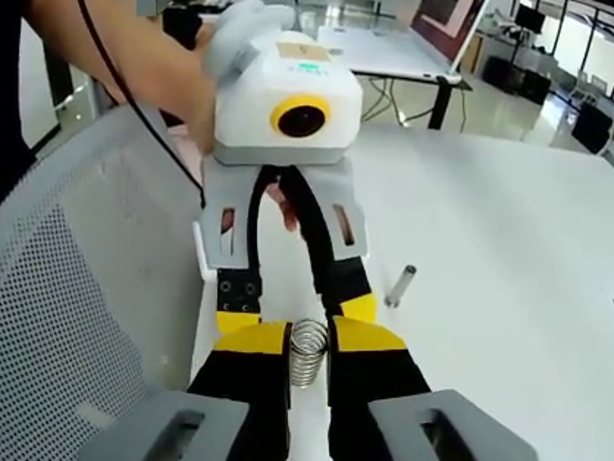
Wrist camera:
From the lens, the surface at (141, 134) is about 259 mm away.
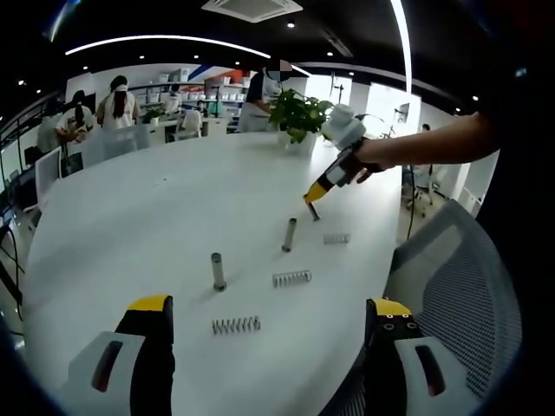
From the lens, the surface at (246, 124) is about 1510 mm away.
